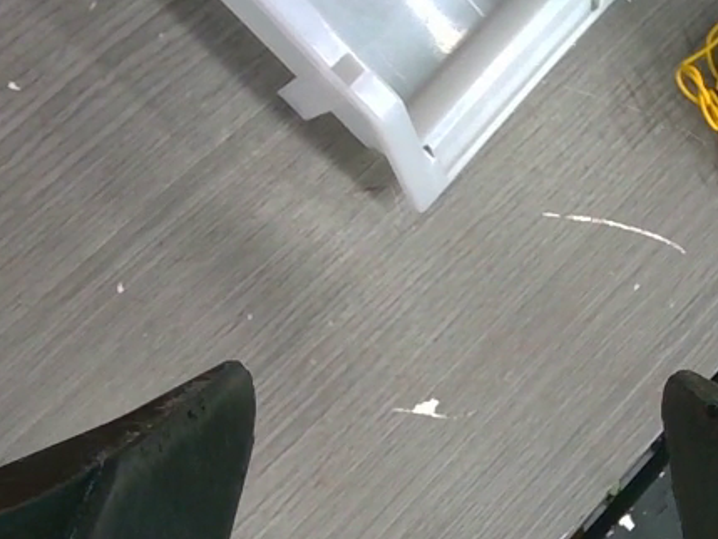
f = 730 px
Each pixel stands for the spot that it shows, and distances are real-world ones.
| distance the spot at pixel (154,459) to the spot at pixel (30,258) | 17.8 centimeters |
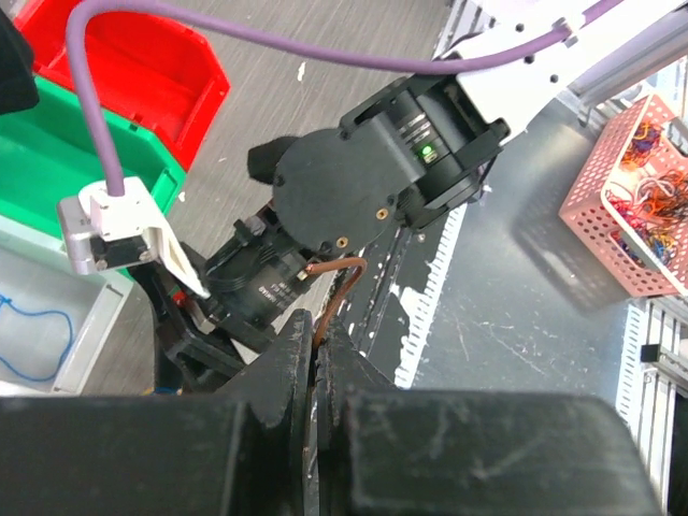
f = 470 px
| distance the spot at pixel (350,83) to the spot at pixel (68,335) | 45.5 centimeters |
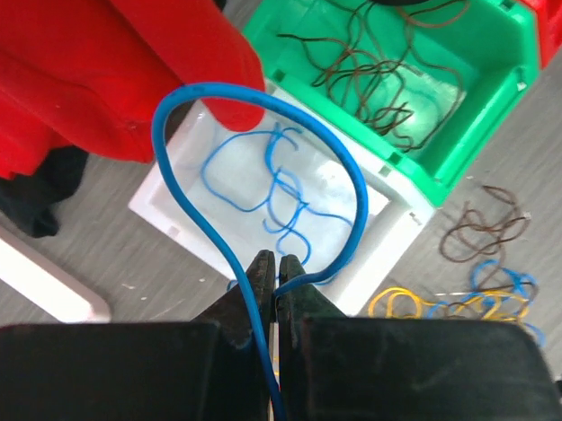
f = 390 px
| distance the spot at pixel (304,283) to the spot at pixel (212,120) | 18.1 centimeters |
